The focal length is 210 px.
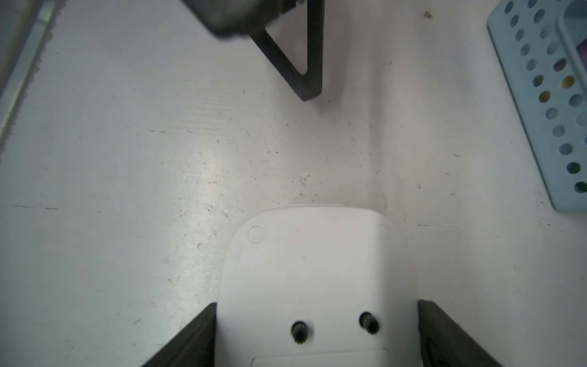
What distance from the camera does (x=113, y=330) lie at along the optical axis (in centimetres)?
12.7

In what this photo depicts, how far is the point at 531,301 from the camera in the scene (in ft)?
0.51

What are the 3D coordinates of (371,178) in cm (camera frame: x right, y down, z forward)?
(5.8, -0.6, 16.4)

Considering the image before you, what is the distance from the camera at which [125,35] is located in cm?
17.4

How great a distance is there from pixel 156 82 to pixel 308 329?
0.647 ft

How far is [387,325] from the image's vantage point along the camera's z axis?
8.0 centimetres

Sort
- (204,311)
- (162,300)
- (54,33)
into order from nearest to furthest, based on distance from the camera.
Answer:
(204,311)
(162,300)
(54,33)

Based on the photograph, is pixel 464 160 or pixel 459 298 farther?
pixel 464 160

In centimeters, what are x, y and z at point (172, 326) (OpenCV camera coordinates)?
(-8.1, 8.3, 13.0)

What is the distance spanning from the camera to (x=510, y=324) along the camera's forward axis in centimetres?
14.9

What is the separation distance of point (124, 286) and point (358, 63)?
24.2 cm

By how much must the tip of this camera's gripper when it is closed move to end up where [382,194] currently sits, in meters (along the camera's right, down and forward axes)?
(0.061, -0.045, 0.067)

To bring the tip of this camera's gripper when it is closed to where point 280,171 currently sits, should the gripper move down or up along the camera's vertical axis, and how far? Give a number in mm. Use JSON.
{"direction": "up", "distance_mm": 63}

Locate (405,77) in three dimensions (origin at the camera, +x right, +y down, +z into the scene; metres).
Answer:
(0.098, -0.095, 0.190)

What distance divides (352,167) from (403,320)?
0.10 meters

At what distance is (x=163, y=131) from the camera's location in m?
0.16

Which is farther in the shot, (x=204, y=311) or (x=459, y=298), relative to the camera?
(x=459, y=298)

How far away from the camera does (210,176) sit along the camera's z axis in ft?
0.50

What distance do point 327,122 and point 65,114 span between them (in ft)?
0.65

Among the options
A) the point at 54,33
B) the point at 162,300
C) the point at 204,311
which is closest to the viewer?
the point at 204,311

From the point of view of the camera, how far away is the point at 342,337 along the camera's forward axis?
78mm

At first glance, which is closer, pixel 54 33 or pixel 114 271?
pixel 114 271

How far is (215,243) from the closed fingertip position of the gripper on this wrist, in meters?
0.08

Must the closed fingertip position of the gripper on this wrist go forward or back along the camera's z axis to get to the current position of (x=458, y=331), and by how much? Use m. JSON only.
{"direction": "back", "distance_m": 0.024}

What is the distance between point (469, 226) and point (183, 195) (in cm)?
22.0

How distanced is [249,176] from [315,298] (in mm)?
97

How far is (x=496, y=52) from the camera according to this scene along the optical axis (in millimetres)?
205
